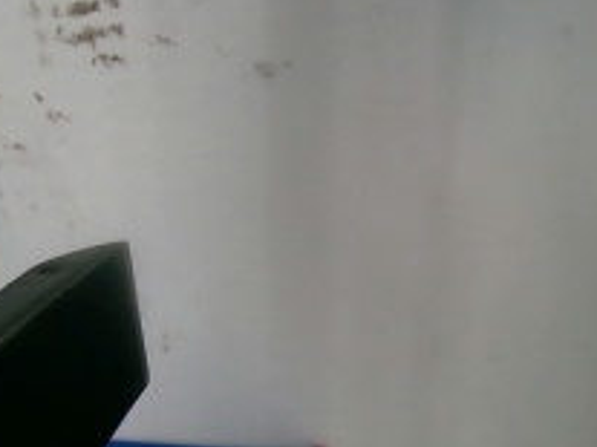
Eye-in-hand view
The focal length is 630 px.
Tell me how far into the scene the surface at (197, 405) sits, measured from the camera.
32.5 cm.
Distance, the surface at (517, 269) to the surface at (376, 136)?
8.7 cm.
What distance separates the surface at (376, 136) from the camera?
26.8 cm.
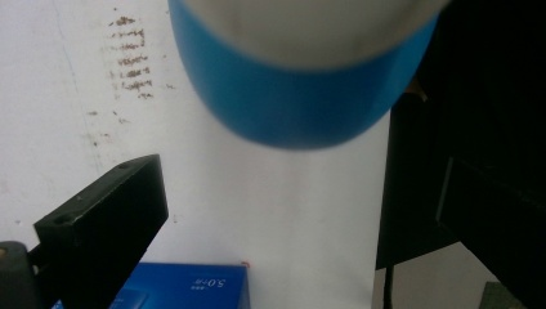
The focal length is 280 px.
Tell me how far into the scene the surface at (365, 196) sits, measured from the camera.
28.7 cm.
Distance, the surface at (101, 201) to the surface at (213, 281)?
26.4 cm.
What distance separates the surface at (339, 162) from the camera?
27.8 cm.
